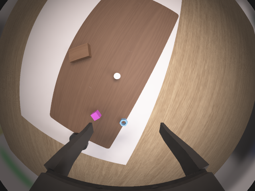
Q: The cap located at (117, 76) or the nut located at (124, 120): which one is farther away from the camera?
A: nut
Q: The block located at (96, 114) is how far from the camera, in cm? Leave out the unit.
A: 31.0
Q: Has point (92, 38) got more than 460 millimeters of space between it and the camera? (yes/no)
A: No.
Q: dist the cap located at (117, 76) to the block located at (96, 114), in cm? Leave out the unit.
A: 15.0
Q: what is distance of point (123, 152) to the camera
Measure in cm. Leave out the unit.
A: 37.8
